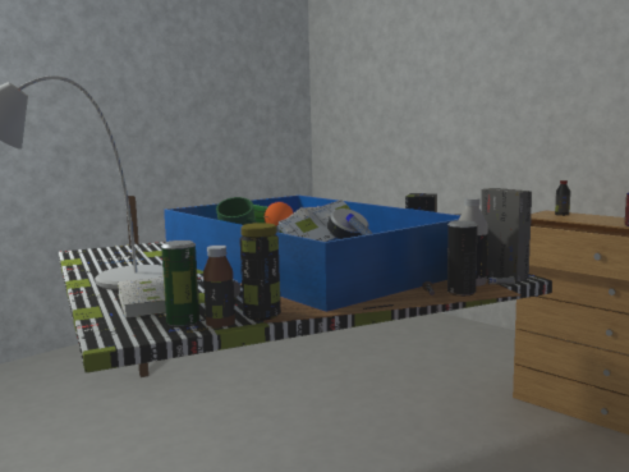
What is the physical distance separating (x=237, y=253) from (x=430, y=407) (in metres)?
1.667

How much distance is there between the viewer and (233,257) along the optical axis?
1.302 m

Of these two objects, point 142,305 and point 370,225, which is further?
point 370,225

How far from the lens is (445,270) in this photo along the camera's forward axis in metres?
1.270

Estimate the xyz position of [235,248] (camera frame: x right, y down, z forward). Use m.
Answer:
(-0.158, 0.026, 1.290)

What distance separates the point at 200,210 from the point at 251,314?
0.598m

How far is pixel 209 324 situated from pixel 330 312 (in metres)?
0.202

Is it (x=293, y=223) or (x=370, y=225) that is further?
(x=370, y=225)

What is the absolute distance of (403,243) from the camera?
118.2 cm

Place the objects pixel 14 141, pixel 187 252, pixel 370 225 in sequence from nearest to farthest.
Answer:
1. pixel 187 252
2. pixel 14 141
3. pixel 370 225

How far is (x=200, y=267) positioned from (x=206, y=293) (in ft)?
1.340

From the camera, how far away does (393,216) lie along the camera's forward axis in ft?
4.867

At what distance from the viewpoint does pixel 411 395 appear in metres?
2.782

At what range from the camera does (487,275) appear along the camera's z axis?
1.305 meters

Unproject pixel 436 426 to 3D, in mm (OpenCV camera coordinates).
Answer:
(484, 756, 2494)

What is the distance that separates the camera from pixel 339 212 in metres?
1.344

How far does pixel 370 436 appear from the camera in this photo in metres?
2.433
